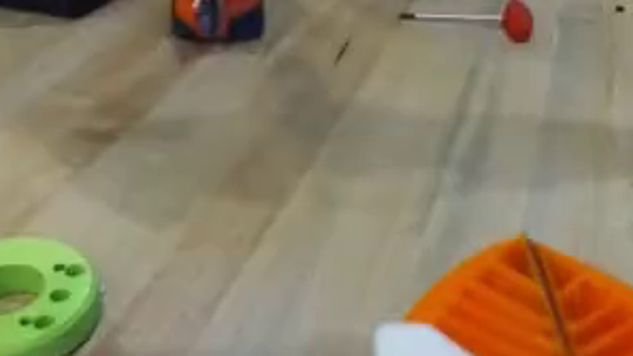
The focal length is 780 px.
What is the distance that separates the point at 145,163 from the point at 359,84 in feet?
0.648

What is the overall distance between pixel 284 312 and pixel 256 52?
0.330m

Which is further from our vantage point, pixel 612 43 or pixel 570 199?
pixel 612 43

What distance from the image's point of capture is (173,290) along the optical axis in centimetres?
42.2

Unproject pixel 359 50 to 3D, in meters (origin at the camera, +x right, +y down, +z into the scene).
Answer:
(0.038, -0.112, 0.697)

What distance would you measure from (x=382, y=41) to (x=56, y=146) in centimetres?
31.2

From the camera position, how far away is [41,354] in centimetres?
36.5

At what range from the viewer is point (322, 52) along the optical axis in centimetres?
69.0

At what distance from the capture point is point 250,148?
551 millimetres

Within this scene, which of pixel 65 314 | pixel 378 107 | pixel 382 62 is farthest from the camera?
pixel 382 62

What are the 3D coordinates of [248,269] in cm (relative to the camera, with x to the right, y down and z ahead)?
(-3.9, 5.2, 44.0)

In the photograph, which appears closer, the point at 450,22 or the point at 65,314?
the point at 65,314

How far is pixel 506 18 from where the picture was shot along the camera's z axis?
2.414ft

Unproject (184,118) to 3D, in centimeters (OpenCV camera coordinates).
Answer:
(-9.8, -4.3, 58.3)

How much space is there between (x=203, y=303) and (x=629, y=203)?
289 millimetres

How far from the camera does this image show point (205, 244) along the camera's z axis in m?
0.458

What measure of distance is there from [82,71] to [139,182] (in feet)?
0.574

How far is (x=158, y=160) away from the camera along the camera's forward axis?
1.749 ft

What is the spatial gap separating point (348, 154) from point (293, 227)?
0.095m

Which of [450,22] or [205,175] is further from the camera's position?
[450,22]

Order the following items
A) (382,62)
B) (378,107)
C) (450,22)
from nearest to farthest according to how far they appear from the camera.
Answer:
(378,107) < (382,62) < (450,22)

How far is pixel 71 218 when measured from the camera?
0.474 metres

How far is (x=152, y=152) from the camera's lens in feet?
1.775
